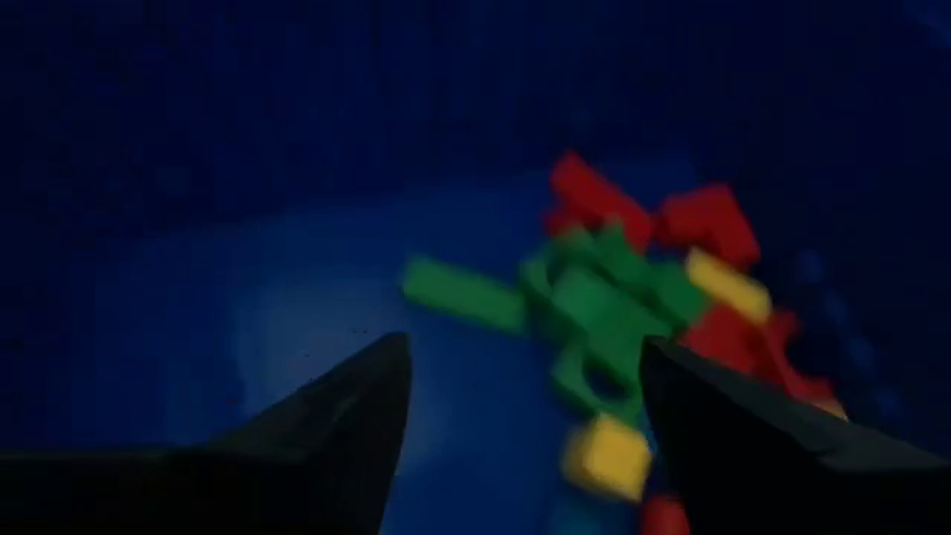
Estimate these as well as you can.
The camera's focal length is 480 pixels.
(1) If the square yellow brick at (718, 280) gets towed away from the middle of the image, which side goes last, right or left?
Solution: left
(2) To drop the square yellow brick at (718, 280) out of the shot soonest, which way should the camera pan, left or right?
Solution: left
